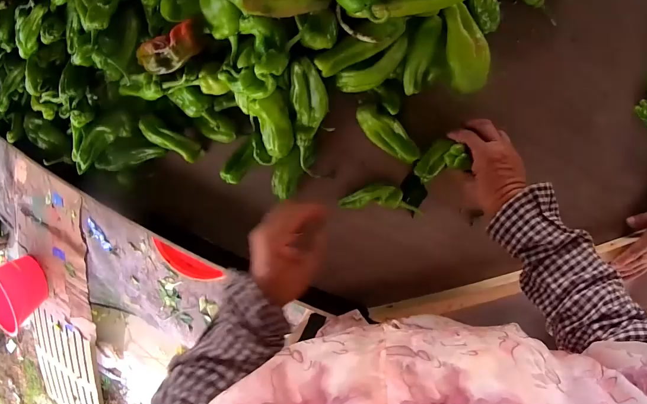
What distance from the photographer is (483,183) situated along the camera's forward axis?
1.258ft

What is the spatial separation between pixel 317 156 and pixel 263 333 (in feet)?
0.809

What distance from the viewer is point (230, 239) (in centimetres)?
50.4

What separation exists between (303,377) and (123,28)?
0.471 m

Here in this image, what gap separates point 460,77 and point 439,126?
8.4 centimetres

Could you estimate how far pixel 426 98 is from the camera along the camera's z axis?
0.450 meters

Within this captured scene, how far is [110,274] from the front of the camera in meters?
1.343

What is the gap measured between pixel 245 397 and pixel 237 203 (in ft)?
1.065

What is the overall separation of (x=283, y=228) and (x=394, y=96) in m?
0.223

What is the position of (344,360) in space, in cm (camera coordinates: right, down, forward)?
(1.2, 11.3, 24.3)

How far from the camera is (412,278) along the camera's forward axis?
53.6cm

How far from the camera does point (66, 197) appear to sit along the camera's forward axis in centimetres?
122.1

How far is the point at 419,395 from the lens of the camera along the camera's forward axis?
19.5 cm

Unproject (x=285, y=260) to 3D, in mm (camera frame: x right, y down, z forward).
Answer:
(-38, 56, 350)

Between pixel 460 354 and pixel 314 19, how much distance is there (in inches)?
13.76

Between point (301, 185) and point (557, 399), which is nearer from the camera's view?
point (557, 399)

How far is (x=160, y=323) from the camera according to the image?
4.462 feet

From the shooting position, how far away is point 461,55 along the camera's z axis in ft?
1.237

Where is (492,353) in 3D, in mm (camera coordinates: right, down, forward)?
(118, 110, 225)
